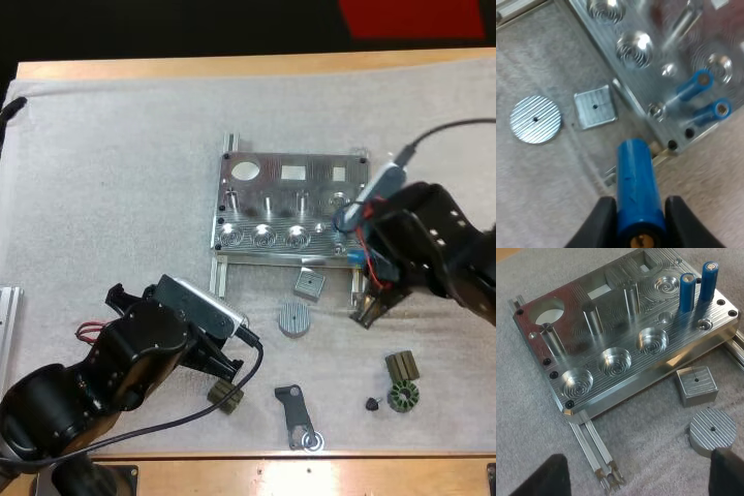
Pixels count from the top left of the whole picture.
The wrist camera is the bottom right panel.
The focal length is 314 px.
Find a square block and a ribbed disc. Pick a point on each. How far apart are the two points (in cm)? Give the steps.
Square block: at (697, 385), depth ≈ 37.4 cm
Ribbed disc: at (712, 429), depth ≈ 34.7 cm
Gap in the image plane ≈ 4.9 cm
Depth gap = 37.4 - 34.7 = 2.7 cm
Distance = sqrt(gap in the image plane^2 + depth gap^2) = sqrt(4.9^2 + 2.7^2) = 5.6 cm
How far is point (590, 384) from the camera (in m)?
0.36
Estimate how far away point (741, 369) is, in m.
0.41
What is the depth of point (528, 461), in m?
0.38
